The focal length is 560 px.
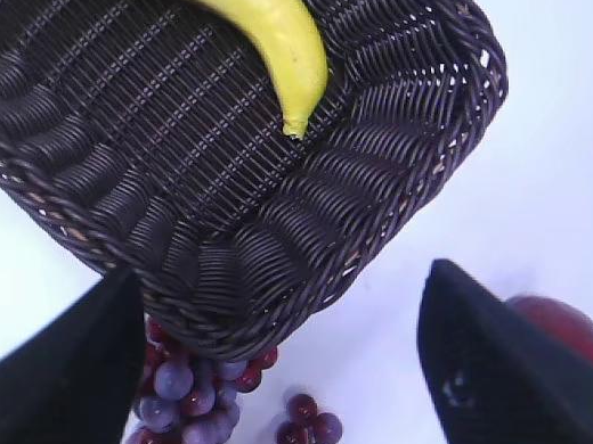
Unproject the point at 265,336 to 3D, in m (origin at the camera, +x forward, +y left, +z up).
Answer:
(0.227, 0.013, -0.046)

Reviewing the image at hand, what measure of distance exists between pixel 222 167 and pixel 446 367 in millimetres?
224

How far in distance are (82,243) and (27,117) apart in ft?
0.248

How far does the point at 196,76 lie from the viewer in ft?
0.995

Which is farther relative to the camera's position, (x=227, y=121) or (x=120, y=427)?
(x=227, y=121)

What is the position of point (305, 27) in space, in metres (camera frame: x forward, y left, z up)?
(0.288, -0.004, 0.102)

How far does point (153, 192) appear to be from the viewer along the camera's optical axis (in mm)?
296

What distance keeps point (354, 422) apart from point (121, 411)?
0.902 feet

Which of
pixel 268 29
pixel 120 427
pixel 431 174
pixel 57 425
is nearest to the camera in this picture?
pixel 57 425

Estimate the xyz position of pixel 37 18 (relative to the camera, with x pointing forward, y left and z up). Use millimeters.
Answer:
(284, 134, 105)

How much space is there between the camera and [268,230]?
0.294m

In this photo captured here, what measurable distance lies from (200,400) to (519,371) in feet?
0.743

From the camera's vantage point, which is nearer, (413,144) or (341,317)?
(413,144)

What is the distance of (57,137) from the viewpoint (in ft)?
0.852

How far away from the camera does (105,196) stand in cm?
25.7

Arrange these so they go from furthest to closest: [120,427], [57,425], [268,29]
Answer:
[268,29]
[120,427]
[57,425]

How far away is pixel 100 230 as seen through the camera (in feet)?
0.714

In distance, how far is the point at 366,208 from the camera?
24.6cm

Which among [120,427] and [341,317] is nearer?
[120,427]

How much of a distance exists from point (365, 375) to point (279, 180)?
0.135m

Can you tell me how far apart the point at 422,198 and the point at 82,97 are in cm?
18.3

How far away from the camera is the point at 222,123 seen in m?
0.310

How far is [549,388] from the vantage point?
76 millimetres
